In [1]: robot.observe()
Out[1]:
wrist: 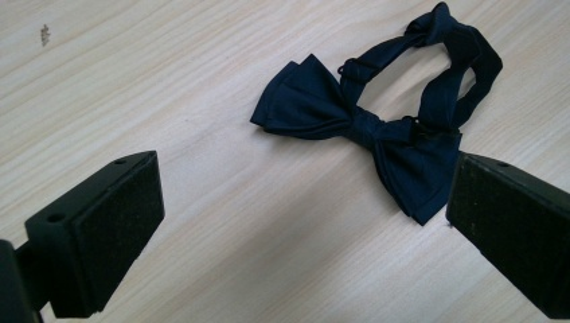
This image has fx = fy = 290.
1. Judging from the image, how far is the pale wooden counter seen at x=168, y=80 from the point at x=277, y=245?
119 millimetres
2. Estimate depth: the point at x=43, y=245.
56 millimetres
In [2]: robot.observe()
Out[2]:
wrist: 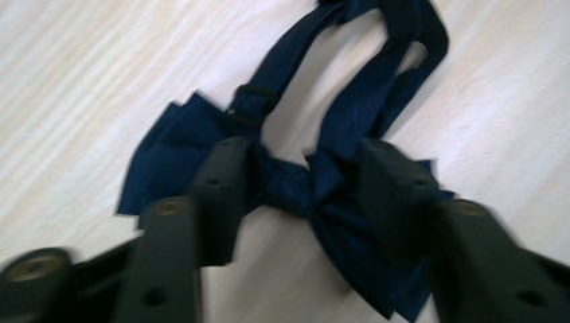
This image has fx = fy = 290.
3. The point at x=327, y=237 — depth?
97 millimetres
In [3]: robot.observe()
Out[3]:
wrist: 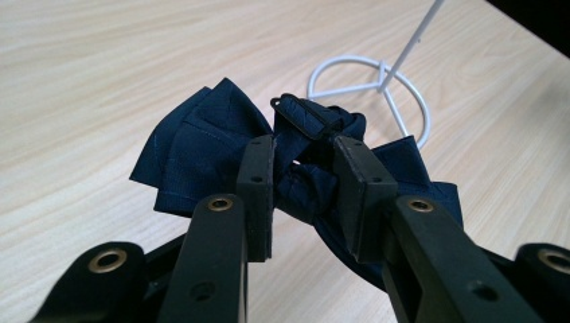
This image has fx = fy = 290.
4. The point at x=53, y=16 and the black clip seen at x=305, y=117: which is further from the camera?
The point at x=53, y=16
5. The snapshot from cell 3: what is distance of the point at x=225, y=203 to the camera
77 millimetres
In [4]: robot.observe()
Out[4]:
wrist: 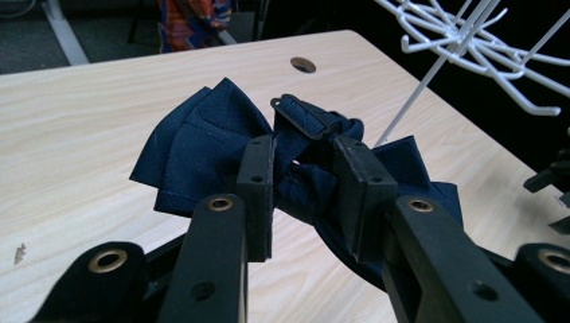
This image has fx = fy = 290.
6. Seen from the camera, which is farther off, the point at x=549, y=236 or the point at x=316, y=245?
The point at x=549, y=236
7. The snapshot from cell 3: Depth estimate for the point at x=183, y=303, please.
48 millimetres
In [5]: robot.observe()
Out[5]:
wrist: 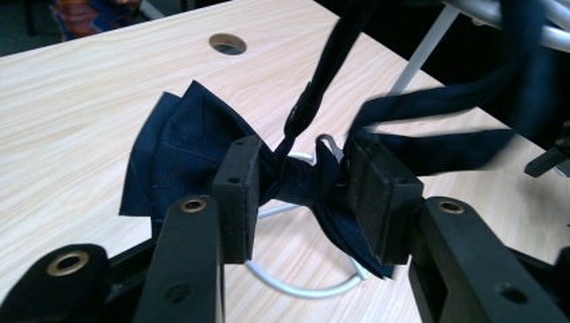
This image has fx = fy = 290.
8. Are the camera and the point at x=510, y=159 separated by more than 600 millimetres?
No
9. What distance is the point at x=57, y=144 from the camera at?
237 millimetres
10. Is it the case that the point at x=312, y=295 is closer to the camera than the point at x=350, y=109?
Yes
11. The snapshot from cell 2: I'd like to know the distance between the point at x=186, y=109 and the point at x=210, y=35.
38 millimetres
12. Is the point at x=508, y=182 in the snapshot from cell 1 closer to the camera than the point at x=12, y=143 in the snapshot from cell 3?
Yes
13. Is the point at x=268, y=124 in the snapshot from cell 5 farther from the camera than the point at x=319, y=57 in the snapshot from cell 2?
Yes
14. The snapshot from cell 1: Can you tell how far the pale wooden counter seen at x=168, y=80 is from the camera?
180 millimetres
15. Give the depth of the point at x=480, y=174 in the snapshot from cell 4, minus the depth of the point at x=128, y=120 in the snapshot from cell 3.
236 millimetres
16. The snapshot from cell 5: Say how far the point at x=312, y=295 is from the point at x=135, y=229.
140 millimetres
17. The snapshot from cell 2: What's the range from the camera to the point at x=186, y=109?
106 millimetres
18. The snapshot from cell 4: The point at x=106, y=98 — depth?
345 millimetres
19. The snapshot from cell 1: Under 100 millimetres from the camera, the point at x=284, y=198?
No
